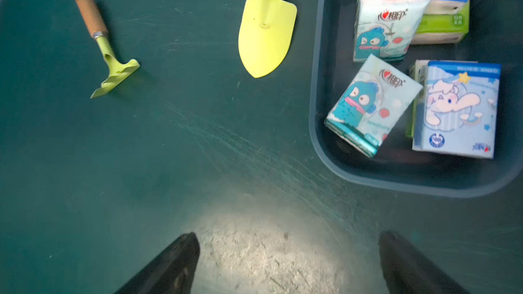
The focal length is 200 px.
Whether the yellow-green toy spade at (269, 15) is to the gripper's right.
A. No B. Yes
A.
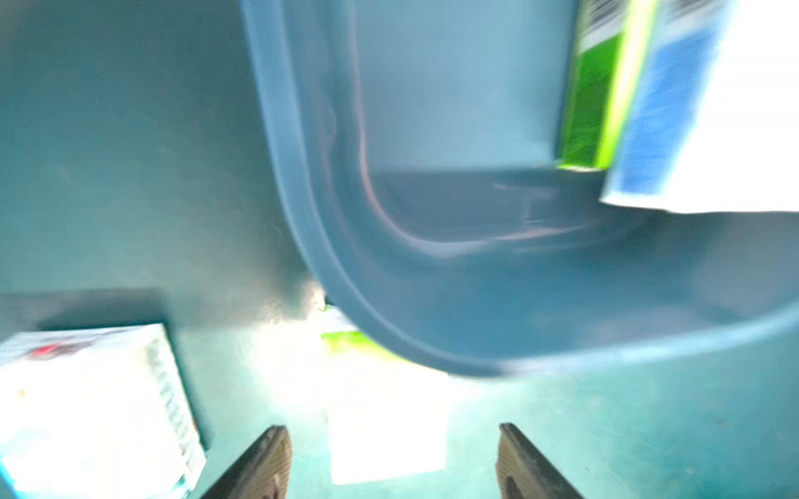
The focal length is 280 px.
Whether the green packet at (614, 23) is to the gripper's right.
A. Yes B. No
A.
